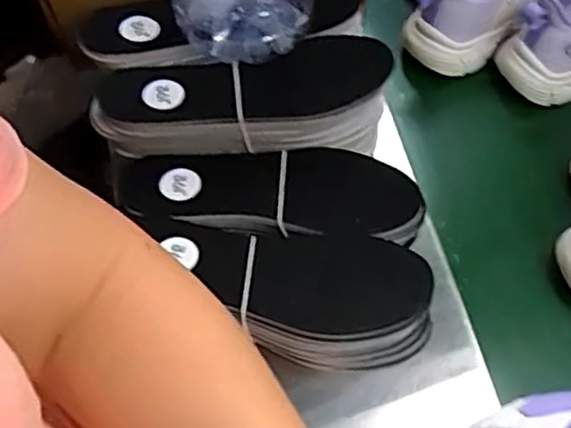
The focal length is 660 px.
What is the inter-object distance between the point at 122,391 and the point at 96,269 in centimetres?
4.8

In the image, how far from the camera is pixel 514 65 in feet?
1.954

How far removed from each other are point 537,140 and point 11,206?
47.6 centimetres

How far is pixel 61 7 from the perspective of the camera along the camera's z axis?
1.825 ft

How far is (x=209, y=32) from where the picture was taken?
0.503 metres

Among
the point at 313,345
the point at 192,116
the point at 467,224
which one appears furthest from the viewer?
the point at 467,224

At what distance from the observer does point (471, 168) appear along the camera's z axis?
58.2cm

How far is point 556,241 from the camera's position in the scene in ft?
1.704

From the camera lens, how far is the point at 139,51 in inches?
20.58

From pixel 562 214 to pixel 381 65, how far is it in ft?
0.697

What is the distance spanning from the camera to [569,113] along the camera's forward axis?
24.10 inches

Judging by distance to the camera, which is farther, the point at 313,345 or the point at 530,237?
the point at 530,237

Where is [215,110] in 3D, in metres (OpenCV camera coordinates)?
(-0.049, -0.075, 0.495)

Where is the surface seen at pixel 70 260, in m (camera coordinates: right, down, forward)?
(-0.080, 0.017, 0.274)

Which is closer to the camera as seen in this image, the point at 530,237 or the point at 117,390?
the point at 117,390

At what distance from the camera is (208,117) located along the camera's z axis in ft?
1.611

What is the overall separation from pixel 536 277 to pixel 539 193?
0.082 m

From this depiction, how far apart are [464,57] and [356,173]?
0.197 metres

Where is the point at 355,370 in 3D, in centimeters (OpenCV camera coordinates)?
(4.9, 10.8, 45.9)

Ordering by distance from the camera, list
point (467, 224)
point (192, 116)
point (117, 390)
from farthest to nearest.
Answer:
point (467, 224) → point (192, 116) → point (117, 390)

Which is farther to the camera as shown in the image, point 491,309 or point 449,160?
point 449,160

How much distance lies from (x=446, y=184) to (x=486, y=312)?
0.395 feet

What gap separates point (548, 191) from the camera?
56.5 cm
